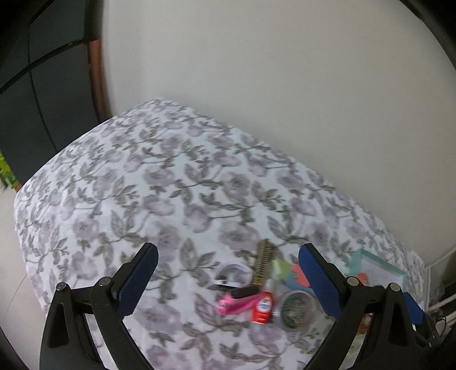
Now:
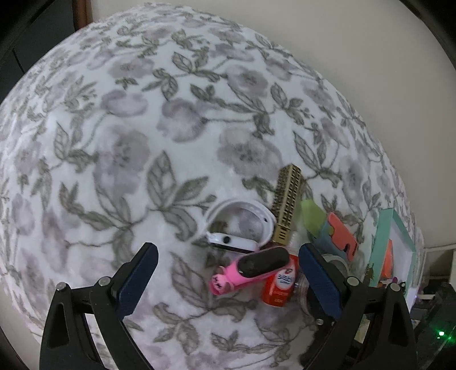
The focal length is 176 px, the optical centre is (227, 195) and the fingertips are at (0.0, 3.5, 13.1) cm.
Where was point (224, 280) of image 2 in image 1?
[224, 303]
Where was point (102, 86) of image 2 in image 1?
[141, 189]
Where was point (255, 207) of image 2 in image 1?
[242, 267]
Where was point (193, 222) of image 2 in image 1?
[207, 276]
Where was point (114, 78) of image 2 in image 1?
[148, 185]
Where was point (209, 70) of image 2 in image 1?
[210, 180]
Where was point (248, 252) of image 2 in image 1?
[237, 287]
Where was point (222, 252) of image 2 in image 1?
[225, 292]
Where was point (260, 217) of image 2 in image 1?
[245, 272]
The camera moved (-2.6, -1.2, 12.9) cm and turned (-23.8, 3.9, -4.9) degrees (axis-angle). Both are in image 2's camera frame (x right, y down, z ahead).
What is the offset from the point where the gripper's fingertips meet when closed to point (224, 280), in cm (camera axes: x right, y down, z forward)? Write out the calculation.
Same point in image 1: (224, 303)
Lens distortion: too large to triangulate
Depth by eye ≈ 11.3 cm
Right of the camera ≈ -0.2 cm
Down from the camera ≈ 6.0 cm
Offset = (right, down, depth) - fingertips = (-0.2, 6.0, 11.3) - (0.0, 3.5, 13.1) = (-0.2, 2.5, -1.8) cm
Between the fingers? no
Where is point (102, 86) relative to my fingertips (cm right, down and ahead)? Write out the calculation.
Same point in image 1: (141, 189)
Lens distortion: too large to triangulate
Depth by eye ≈ 15.3 cm
Right of the camera ≈ -16.5 cm
Down from the camera ≈ -14.5 cm
Offset = (right, down, depth) - fingertips = (-16.5, -14.5, 15.3) - (0.0, 3.5, 13.1) = (-16.5, -18.0, 2.2) cm
Between the fingers? no
